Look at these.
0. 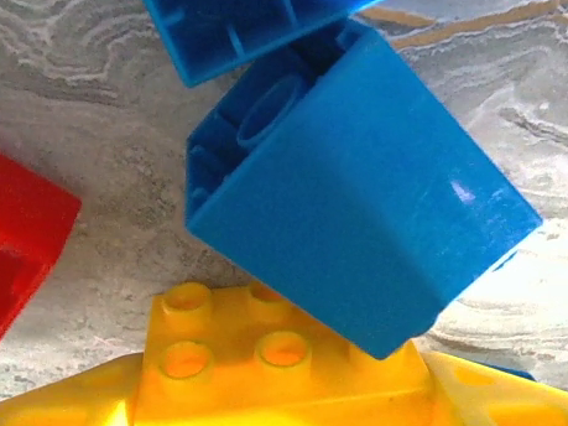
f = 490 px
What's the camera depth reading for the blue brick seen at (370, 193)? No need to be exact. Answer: 61 millimetres
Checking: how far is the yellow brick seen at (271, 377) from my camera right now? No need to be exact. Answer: 78 millimetres
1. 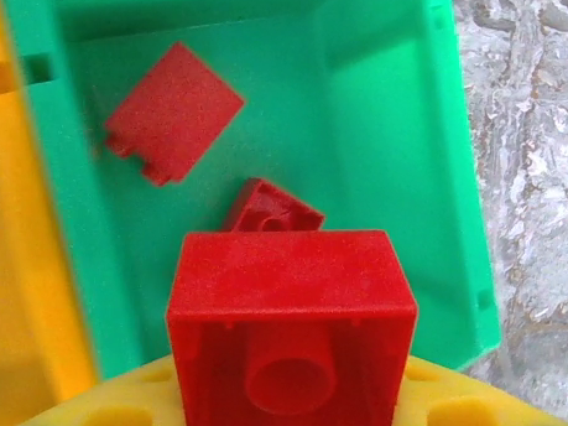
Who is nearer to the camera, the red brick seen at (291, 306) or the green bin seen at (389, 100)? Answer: the red brick
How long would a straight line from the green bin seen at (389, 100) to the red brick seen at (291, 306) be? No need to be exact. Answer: 133 millimetres
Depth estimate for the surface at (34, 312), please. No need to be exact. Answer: 118 millimetres
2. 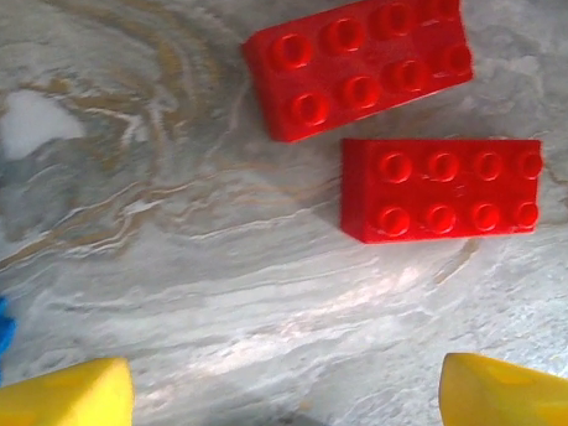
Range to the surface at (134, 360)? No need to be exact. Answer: 155 millimetres
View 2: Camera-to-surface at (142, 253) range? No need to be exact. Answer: 149 millimetres
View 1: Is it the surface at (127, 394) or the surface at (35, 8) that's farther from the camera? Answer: the surface at (35, 8)
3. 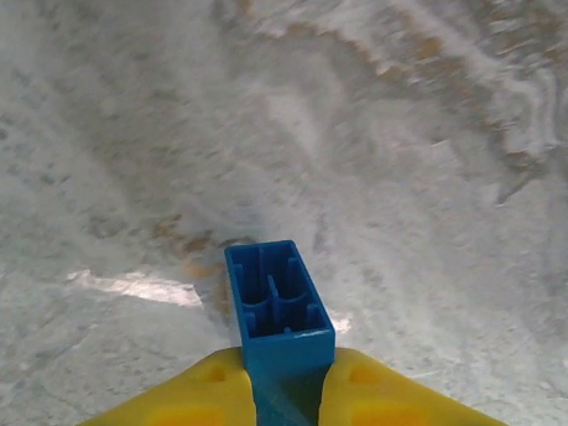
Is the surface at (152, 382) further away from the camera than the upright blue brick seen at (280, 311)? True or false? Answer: true
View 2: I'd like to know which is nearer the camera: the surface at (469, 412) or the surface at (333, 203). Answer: the surface at (469, 412)
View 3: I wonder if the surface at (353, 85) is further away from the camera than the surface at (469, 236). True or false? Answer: false
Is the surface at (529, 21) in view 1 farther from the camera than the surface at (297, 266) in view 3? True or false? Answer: true
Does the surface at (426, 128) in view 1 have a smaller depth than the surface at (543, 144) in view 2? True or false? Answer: true
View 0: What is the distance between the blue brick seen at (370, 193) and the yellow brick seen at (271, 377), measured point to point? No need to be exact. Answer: 36 millimetres
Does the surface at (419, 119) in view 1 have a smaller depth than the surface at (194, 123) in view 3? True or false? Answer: false
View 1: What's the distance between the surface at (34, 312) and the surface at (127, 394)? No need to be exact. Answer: 57 millimetres
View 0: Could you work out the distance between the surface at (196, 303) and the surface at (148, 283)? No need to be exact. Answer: 13 millimetres
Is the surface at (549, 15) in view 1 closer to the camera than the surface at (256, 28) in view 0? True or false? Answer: false
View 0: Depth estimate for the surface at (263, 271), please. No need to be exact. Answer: 64 millimetres
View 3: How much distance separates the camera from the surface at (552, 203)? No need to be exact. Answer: 146 millimetres
